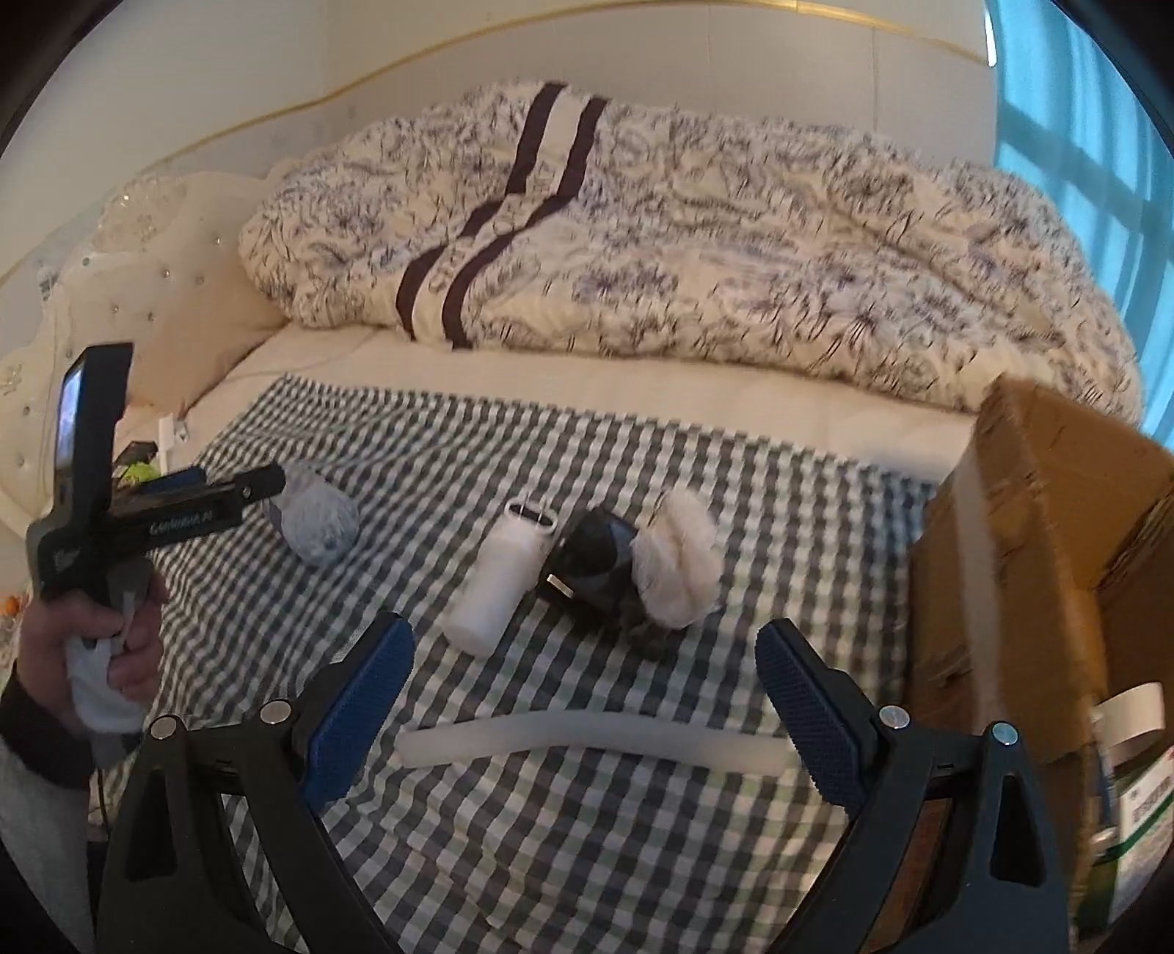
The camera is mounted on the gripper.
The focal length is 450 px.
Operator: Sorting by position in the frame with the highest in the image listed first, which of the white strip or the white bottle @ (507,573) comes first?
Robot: The white bottle.
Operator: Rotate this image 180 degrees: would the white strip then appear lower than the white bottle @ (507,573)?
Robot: No.
